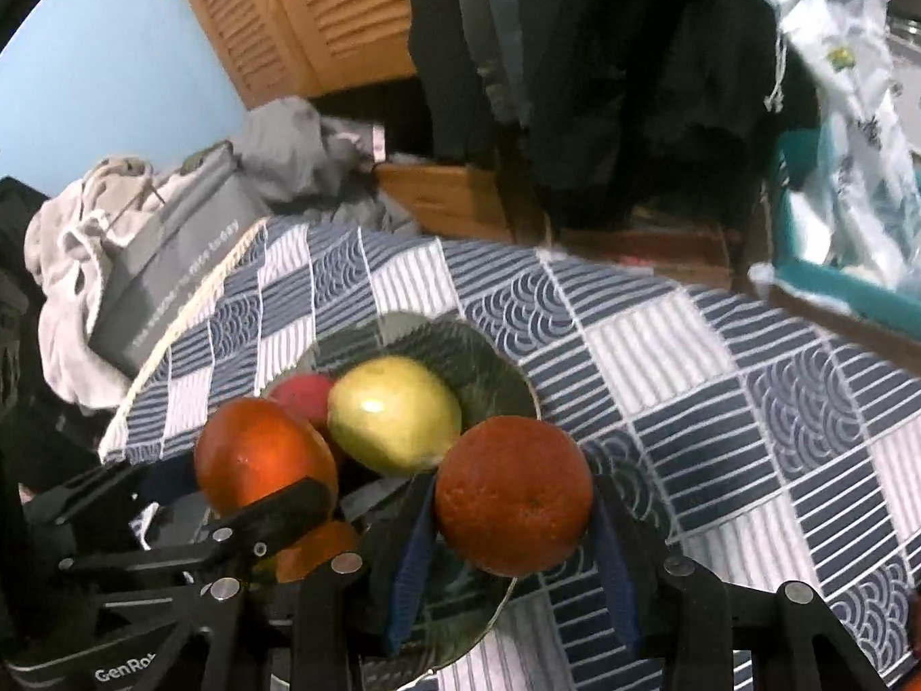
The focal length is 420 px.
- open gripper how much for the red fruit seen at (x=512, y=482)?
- Something like 4.0 cm.
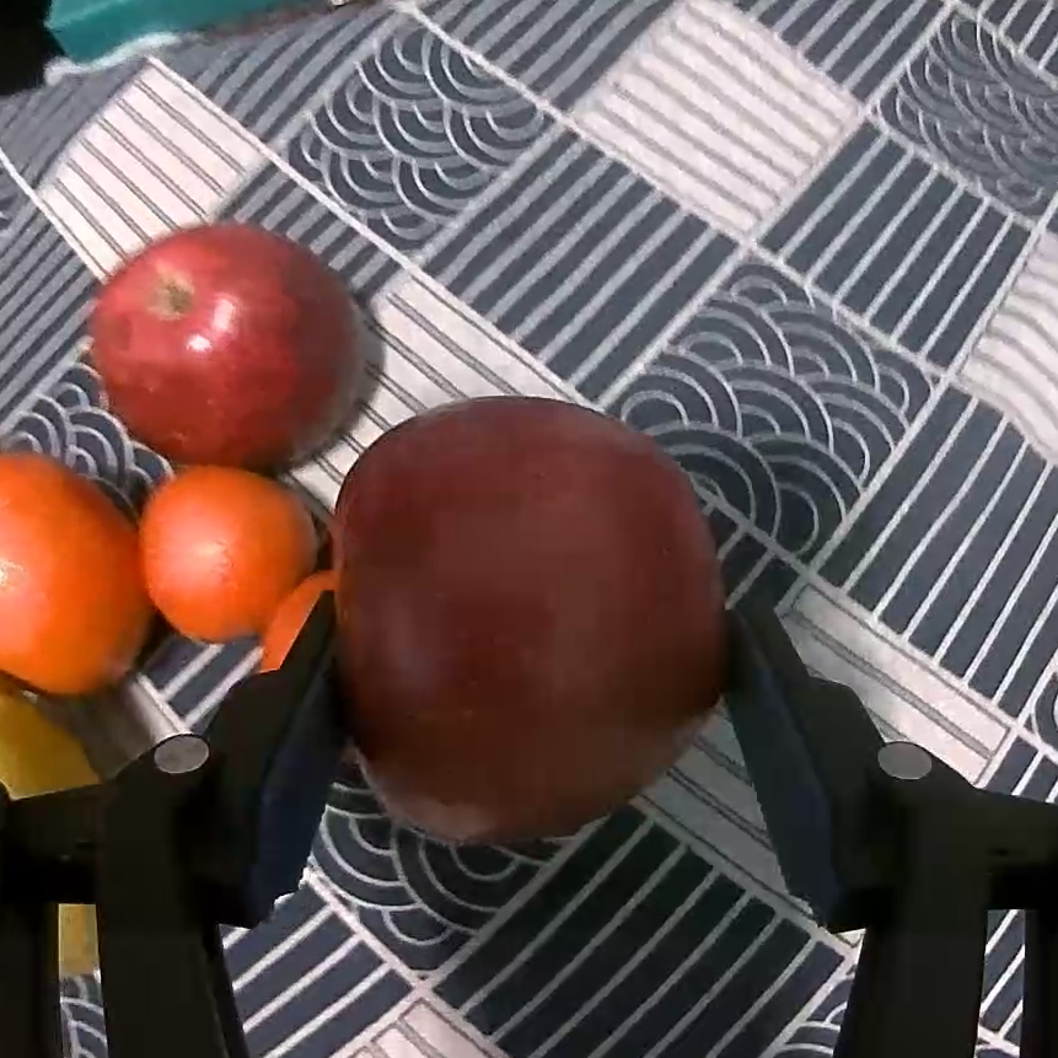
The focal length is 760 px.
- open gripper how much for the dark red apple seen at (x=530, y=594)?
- Something like 5.2 cm.
